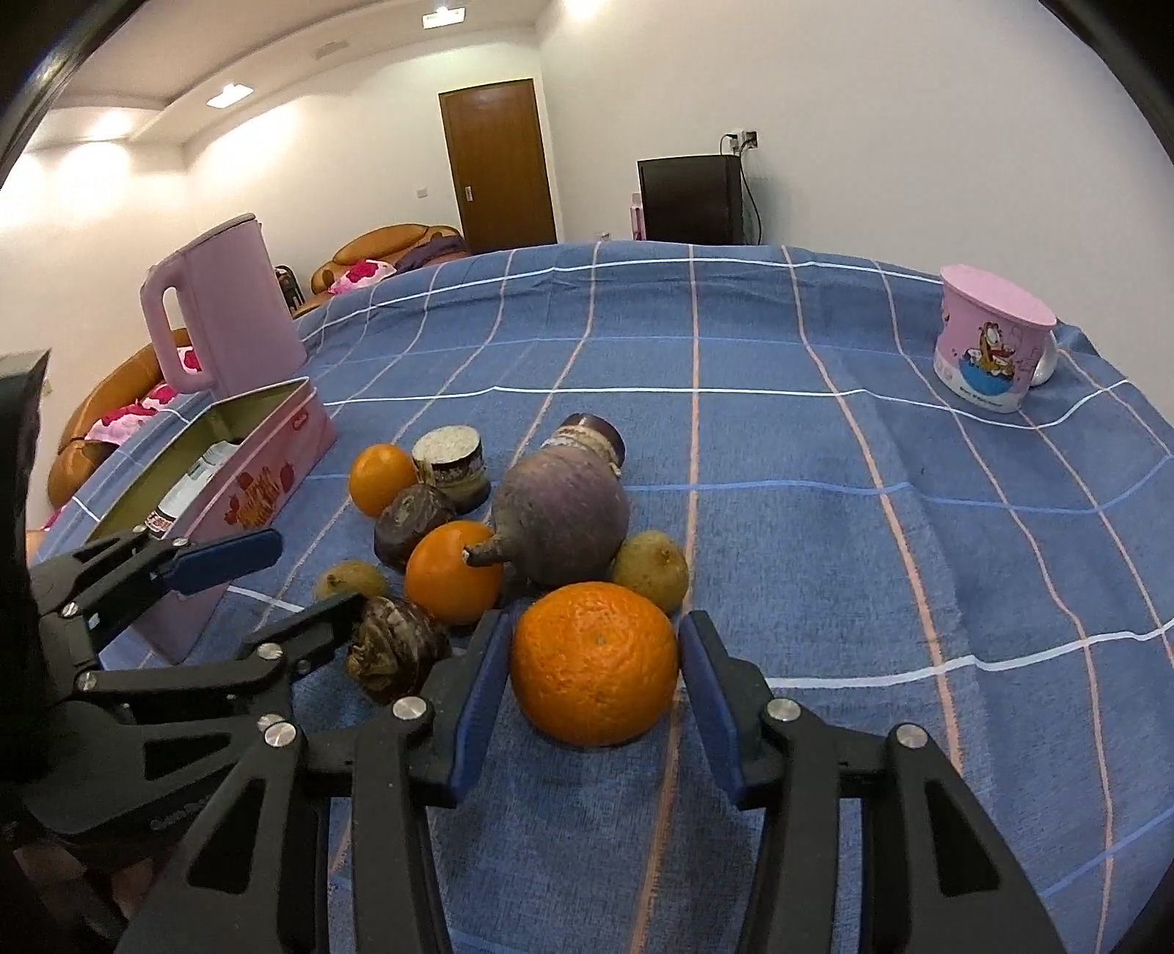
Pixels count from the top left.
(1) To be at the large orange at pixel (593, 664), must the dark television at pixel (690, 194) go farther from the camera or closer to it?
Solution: closer
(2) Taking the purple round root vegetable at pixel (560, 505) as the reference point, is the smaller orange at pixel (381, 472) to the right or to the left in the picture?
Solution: left
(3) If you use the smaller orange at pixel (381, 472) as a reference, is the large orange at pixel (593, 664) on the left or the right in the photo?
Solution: right
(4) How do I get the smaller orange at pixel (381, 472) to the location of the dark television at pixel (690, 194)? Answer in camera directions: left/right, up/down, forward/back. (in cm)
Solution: right 48.2 / up 119.5 / forward 123.2
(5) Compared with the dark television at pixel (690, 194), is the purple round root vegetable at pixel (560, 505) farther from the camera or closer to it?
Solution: closer
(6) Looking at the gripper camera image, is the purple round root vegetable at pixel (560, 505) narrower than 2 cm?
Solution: no
